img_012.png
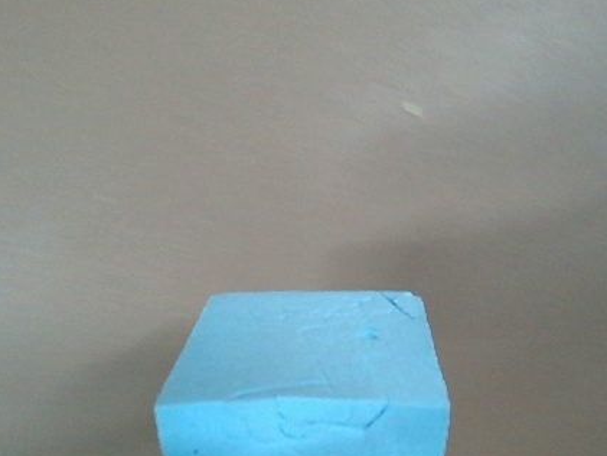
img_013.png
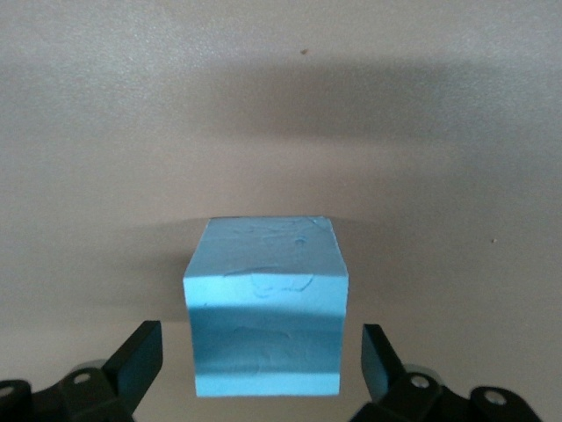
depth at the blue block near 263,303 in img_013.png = 120 millimeters.
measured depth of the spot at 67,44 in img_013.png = 138 millimeters.
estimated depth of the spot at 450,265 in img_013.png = 181 millimeters.
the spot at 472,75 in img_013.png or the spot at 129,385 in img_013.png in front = The spot at 129,385 in img_013.png.
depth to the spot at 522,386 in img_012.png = 274 millimeters.
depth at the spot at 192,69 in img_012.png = 261 millimeters.
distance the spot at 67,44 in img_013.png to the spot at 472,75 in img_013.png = 172 millimeters.
